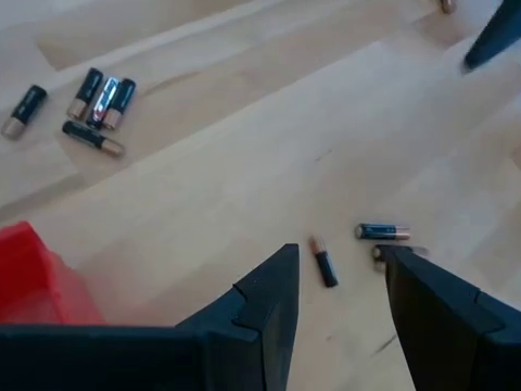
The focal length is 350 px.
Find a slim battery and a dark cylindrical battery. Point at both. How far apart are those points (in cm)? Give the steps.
Slim battery: pixel (85, 135), depth ≈ 25.8 cm
Dark cylindrical battery: pixel (25, 112), depth ≈ 25.0 cm
Gap across the image ≈ 4.1 cm
Depth gap = 25.8 − 25.0 = 0.8 cm
Total distance = √(gap across the image² + depth gap²) = √(4.1² + 0.8²) = 4.2 cm
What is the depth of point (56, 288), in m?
0.161
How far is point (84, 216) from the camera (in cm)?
25.1
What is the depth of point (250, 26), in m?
0.334
